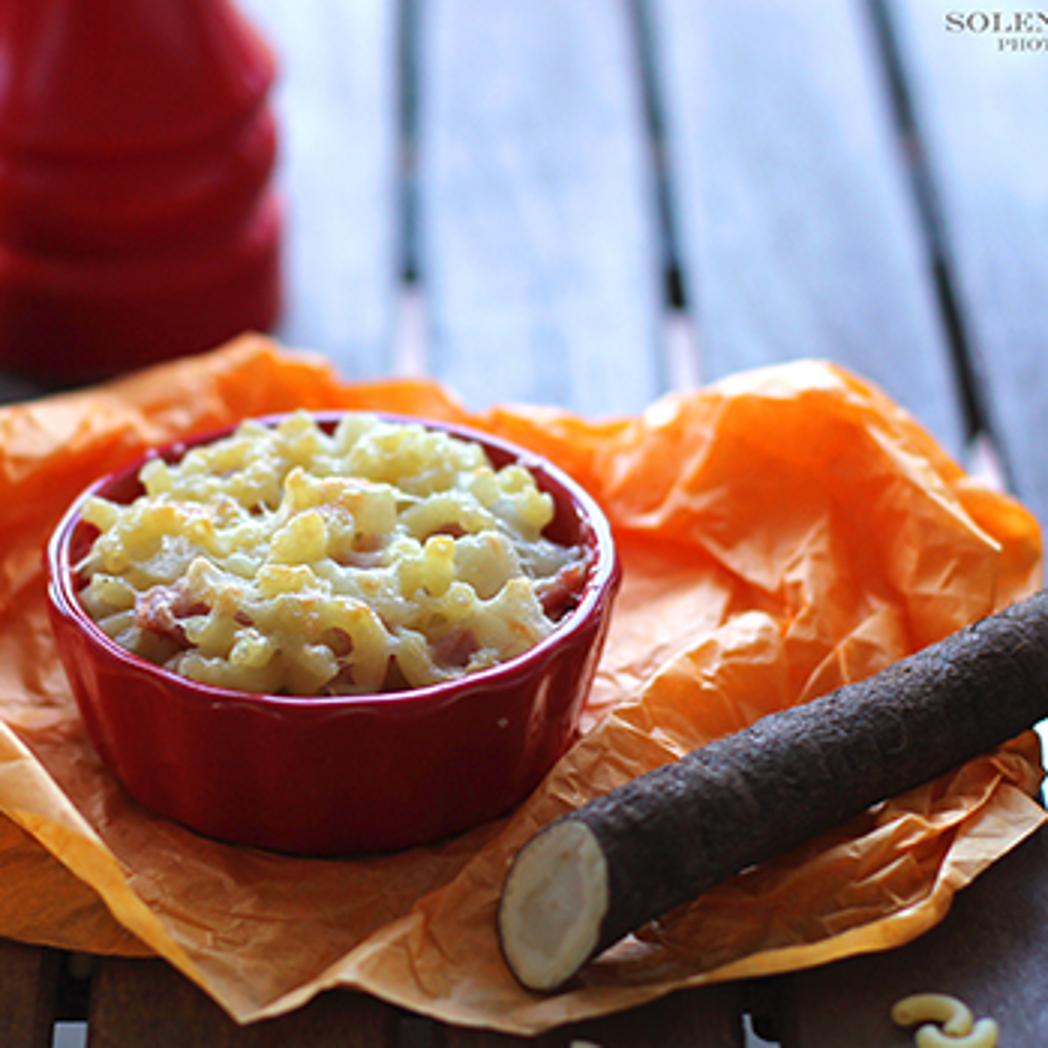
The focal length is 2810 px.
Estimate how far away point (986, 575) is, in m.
0.50
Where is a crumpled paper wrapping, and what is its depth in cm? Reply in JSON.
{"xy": [58, 854], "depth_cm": 44.2}
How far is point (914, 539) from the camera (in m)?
0.51
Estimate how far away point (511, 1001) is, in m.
0.44
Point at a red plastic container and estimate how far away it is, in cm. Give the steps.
Pixel: (337, 740)
Opposite edges: (91, 728), (584, 698)
Size in the image = sqrt((584 - 91)^2 + (728 - 698)^2) = 494 px
Actual size ≈ 8.0 cm
Depth = focal length * actual size / size in the image = 2810 * 8.0 / 494 = 45.5 cm
